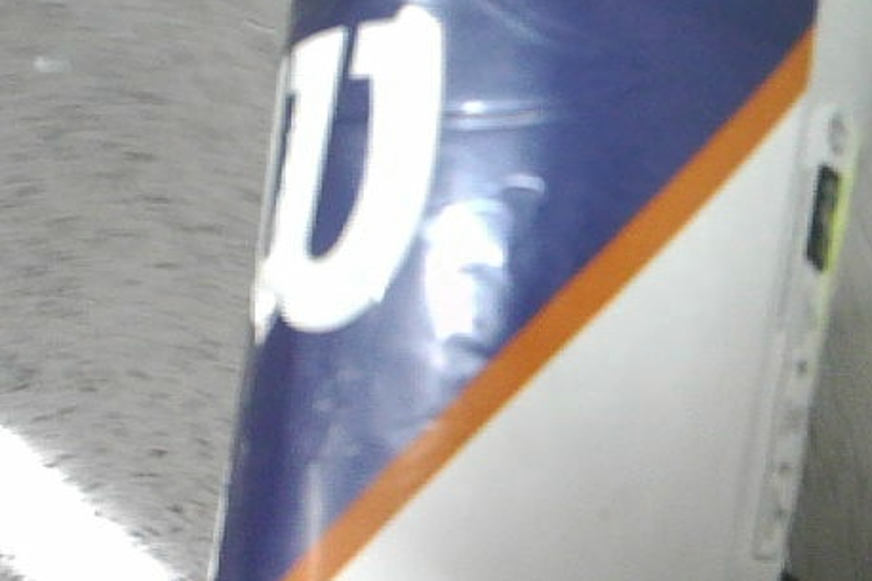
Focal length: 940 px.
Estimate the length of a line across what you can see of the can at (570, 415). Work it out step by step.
Actual size ≈ 5.9 cm
Endpoints: (248, 370), (802, 448)
Size in the image = √((802 - 248)² + (448 - 370)²) = 559 px
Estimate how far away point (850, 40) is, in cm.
9.2
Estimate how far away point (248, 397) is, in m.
0.10
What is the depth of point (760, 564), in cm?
9.9
